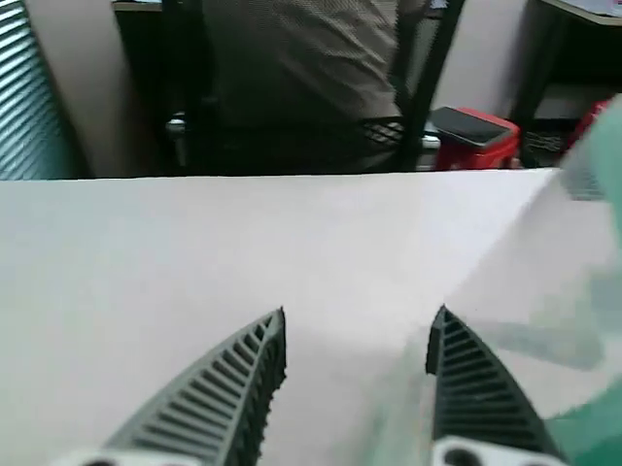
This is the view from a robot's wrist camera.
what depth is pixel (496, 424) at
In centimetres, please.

8.7 centimeters

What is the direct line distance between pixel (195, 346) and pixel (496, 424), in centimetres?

25.5 centimeters

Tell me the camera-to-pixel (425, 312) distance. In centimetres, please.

34.1 centimeters

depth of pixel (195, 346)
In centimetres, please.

31.1 centimeters

